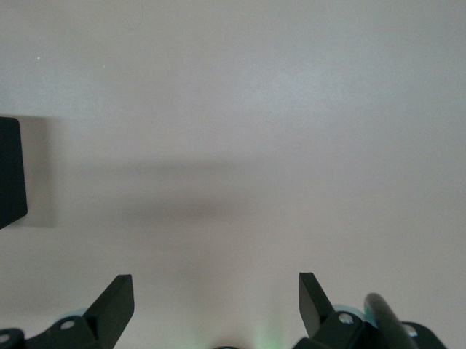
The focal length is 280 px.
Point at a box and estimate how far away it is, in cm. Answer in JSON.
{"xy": [11, 171], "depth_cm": 58.7}
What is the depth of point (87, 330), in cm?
10.2
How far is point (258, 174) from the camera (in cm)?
61.0
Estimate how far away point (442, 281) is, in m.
0.634
